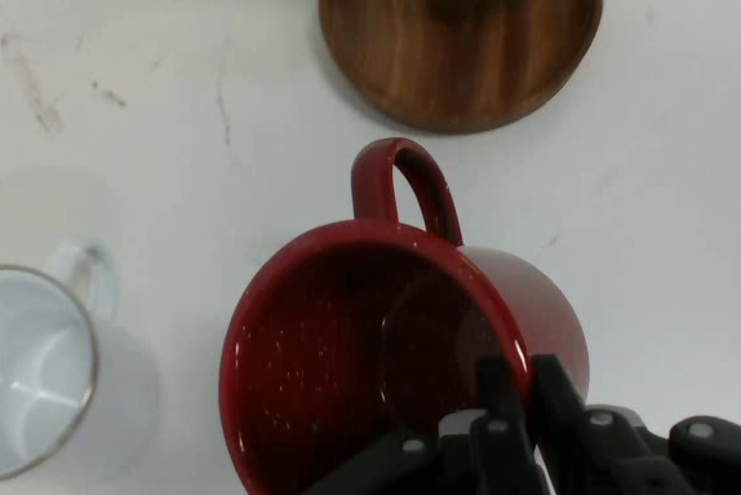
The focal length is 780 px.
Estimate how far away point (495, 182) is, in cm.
37.9
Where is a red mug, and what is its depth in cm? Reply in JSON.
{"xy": [360, 332], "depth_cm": 26.0}
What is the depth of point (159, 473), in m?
0.352
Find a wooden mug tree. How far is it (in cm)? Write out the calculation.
Location: (443, 65)
Endpoints: (338, 65), (576, 65)
Size in pixels = 576 - 338 = 238 px
Real size ≈ 11.6 cm
Depth = focal length * real size / size in pixels = 780 * 11.6 / 238 = 38.0 cm
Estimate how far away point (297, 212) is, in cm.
38.3
